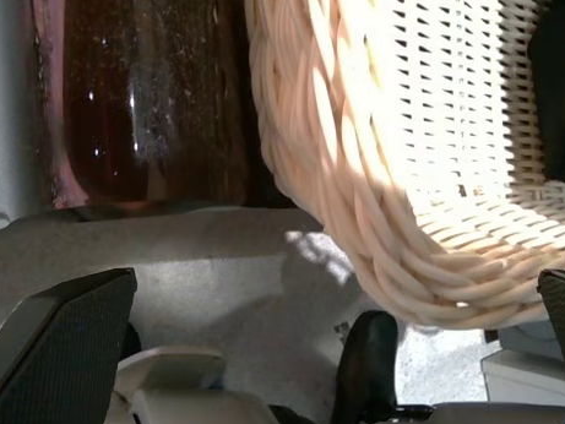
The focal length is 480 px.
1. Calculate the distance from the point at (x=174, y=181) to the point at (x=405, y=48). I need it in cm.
9.7 centimeters
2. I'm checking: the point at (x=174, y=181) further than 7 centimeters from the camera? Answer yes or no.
yes
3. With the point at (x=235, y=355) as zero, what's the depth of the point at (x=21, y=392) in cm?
-43.3 centimeters
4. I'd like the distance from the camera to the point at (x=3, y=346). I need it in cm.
7.1 centimeters
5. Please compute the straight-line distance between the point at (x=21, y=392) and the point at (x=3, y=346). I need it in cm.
0.9 centimeters
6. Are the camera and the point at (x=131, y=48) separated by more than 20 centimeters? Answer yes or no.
no
